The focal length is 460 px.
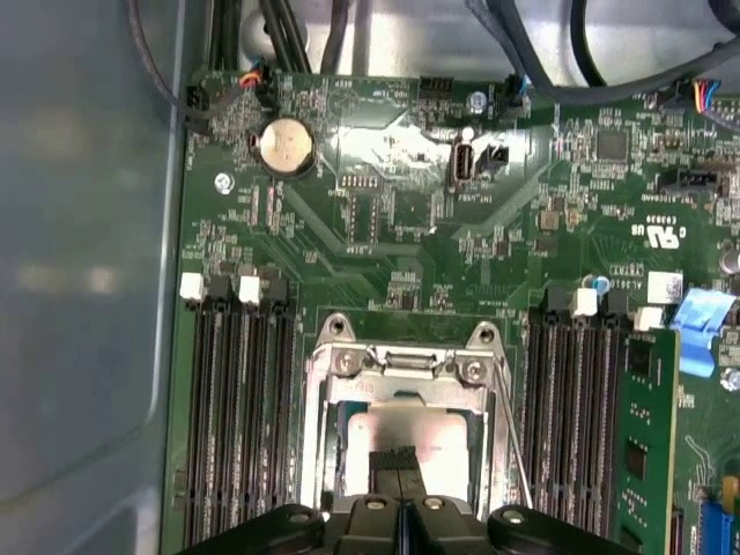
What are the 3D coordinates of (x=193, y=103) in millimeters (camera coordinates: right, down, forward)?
(-64, -66, 167)

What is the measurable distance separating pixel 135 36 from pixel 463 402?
160mm

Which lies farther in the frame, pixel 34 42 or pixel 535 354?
pixel 535 354

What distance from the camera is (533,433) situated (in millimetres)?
168

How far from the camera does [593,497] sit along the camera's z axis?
0.166 m

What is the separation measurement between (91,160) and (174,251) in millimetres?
53

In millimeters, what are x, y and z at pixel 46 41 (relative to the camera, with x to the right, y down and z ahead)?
(-75, -57, 106)

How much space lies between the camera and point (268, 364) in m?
0.171

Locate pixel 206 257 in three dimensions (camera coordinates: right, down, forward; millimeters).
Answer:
(-61, -10, 175)

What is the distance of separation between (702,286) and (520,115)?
9.3cm

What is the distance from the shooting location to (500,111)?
171mm

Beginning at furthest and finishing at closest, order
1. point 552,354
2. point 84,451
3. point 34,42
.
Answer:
1. point 552,354
2. point 84,451
3. point 34,42

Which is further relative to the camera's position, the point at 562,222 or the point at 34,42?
the point at 562,222

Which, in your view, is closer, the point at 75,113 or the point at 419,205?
the point at 75,113

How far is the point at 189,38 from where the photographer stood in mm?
175

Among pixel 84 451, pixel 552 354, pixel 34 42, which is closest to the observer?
pixel 34 42

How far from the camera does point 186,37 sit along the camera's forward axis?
0.174 metres

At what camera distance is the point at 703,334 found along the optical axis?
0.166 meters

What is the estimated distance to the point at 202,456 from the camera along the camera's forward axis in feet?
0.559

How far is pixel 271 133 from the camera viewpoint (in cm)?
17.0

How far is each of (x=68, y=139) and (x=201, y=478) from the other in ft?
0.405

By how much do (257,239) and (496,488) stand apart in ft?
0.422

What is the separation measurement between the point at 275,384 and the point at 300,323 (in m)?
0.024
